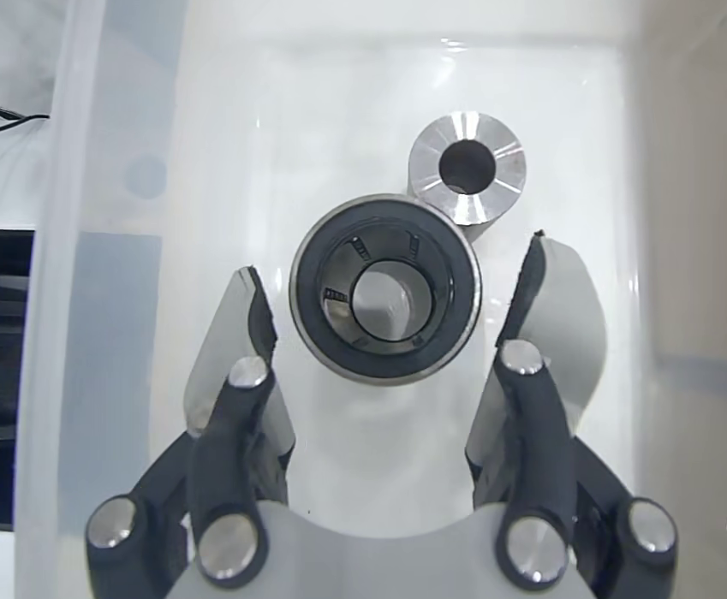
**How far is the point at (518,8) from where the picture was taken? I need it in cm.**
Depth: 15.5 cm.

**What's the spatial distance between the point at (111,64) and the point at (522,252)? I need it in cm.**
My estimate is 15.3 cm.

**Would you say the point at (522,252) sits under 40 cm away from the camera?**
Yes.

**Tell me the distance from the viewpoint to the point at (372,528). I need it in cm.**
17.7 cm.

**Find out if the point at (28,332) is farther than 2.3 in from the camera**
Yes.

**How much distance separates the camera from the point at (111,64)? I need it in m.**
Close to 0.095 m.

